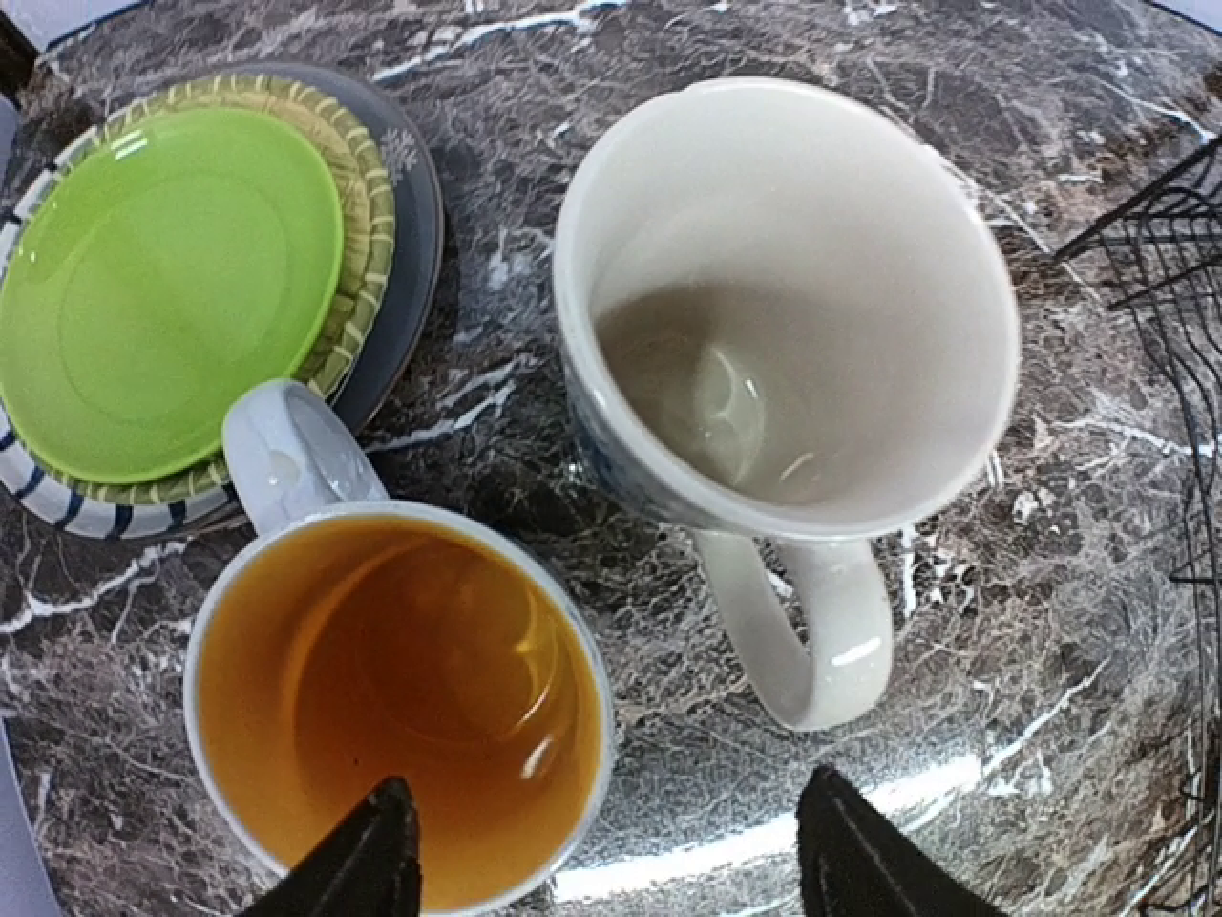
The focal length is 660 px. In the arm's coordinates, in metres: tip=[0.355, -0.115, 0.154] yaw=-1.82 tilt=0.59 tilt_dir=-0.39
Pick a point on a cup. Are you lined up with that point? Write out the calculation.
Cup: pixel (787, 310)
Where the gripper would land: (599, 770)
Error right in the image ≈ 0.065 m
Error up in the image ≈ 0.116 m
Image right, in the arm's axes = (cos(yaw), sin(yaw)) = (cos(-1.82), sin(-1.82)) = (-0.247, -0.969)
Image up, in the arm's axes = (-sin(yaw), cos(yaw)) = (0.969, -0.247)
Move = error right × image right + error up × image up = 0.065 × (-0.247, -0.969) + 0.116 × (0.969, -0.247) = (0.096, -0.092) m
Target = tip + move = (0.355, -0.115) + (0.096, -0.092) = (0.451, -0.207) m
Length of the move = √(0.096² + (-0.092)²) = 0.133 m
Lined up (within 0.02 m)? 0.133 ≥ 0.02, so no
